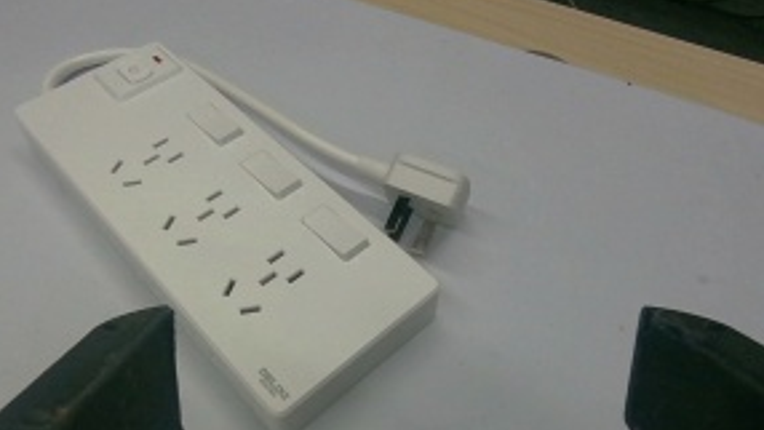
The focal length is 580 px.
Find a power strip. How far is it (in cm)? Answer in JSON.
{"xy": [300, 295], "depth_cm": 22.9}
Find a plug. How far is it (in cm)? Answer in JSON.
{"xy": [426, 188], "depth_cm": 24.9}
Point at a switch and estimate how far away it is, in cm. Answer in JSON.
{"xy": [348, 241], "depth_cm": 24.1}
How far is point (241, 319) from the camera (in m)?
0.224
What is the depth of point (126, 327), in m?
0.089
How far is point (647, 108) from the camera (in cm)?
32.1
